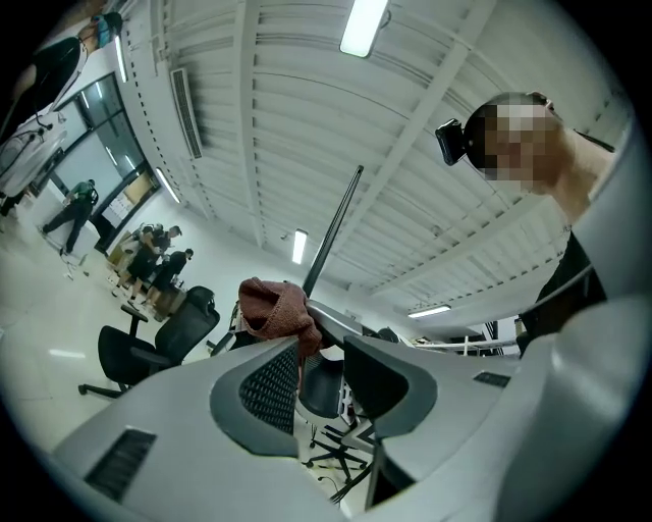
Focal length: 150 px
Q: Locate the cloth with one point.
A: [276, 307]
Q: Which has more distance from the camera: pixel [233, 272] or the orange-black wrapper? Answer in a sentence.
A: No orange-black wrapper in view, so I can't say.
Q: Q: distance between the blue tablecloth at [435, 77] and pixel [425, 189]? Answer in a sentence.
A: I can't spot any blue tablecloth.
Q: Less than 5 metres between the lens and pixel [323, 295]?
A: yes
